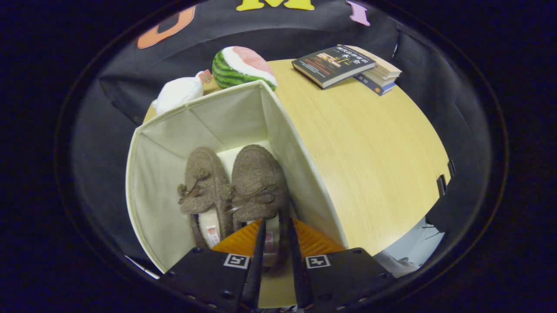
- Is the gap between the camera and the watermelon-slice plush at column 241, row 64 smaller than 40 centimeters? Return a boolean.
- True
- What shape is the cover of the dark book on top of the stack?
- Rectangular
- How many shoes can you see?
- Two shoes
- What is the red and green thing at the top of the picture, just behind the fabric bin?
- A watermelon-like soft toy
- How far do you reckon the spot at column 178, row 93 is from the watermelon-slice plush at column 241, row 64? (in cm) Answer in a sentence.
- The distance of the spot at column 178, row 93 from the watermelon-slice plush at column 241, row 64 is about 17.4 centimeters.
- Depth reading at the point at column 263, row 74? (in cm) Answer in a sentence.
- The depth of the point at column 263, row 74 is 25.5 centimeters.
- I'd like the distance from the camera to the light wooden table at column 361, row 165. (in cm) Answer in a sentence.
- Seen from the camera, the light wooden table at column 361, row 165 lies at a depth of 27.4 centimeters.
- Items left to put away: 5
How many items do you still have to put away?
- 5 items
